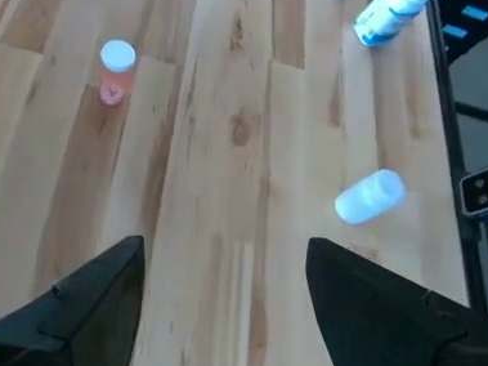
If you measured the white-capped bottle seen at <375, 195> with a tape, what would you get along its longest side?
2.6 inches
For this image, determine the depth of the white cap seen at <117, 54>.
13.0 inches
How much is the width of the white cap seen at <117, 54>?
1.1 inches
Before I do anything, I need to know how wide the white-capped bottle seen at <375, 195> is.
1.3 inches
